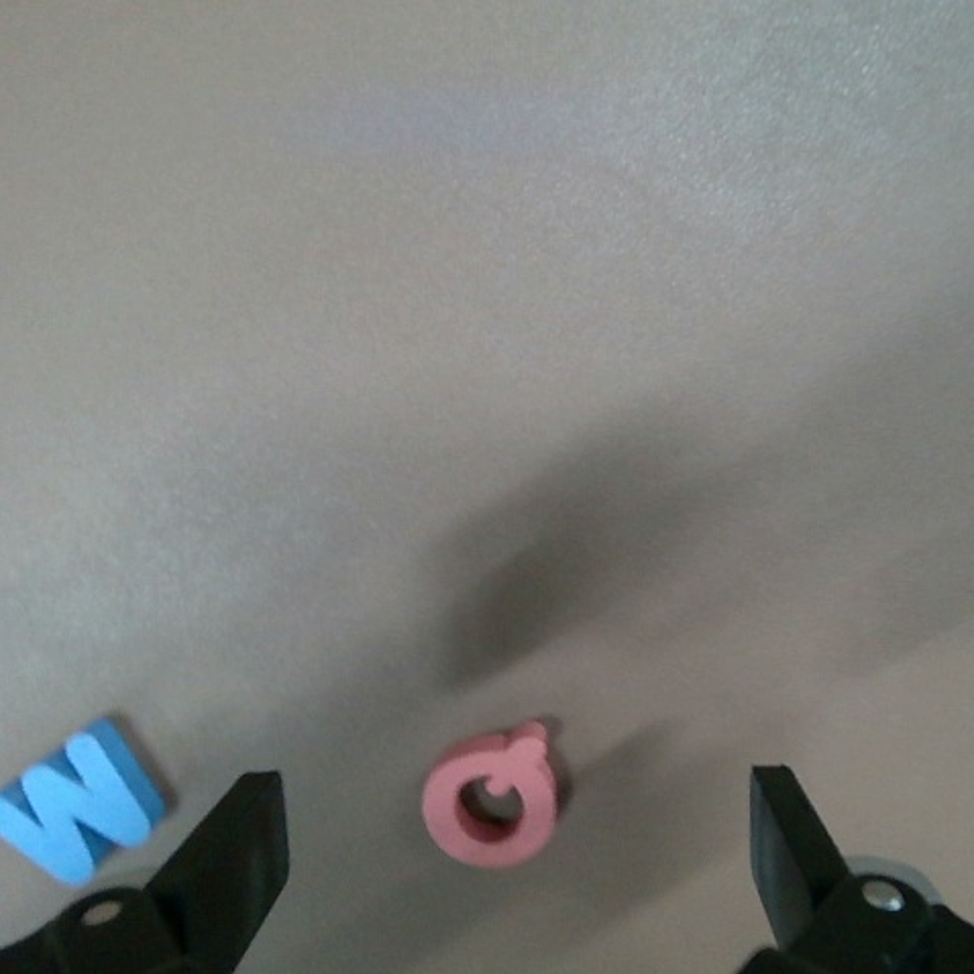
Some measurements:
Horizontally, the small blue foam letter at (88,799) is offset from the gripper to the left.
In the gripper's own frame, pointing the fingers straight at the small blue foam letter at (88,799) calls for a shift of 10.9 cm to the left and 2.0 cm down.
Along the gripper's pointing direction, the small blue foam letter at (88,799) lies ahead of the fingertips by 2.9 cm.
